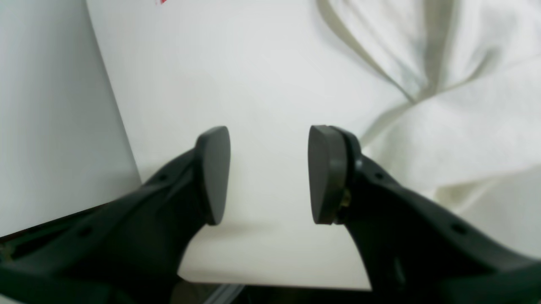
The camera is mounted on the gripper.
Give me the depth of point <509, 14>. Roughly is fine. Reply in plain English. The camera is 14 cm from point <509, 14>.
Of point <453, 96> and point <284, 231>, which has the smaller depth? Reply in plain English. The nearer one is point <453, 96>.
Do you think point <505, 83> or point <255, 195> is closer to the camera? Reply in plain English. Closer: point <505, 83>
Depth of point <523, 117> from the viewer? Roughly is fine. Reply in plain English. 15 cm or so.
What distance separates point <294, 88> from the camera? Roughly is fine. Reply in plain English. Close to 22 cm.
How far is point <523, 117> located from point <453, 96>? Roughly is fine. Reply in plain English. Close to 4 cm.
